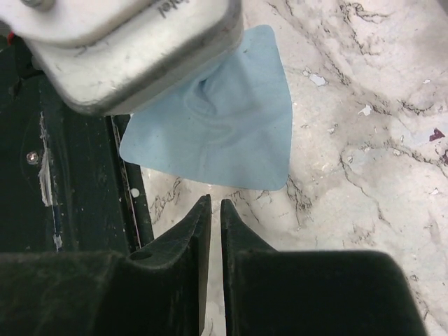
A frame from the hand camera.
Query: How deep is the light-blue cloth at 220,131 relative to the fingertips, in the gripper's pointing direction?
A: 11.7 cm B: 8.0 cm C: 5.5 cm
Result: B
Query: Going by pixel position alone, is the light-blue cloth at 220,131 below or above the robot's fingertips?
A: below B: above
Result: B
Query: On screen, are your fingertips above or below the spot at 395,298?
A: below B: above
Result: B
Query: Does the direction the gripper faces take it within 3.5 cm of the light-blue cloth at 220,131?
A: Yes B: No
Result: A
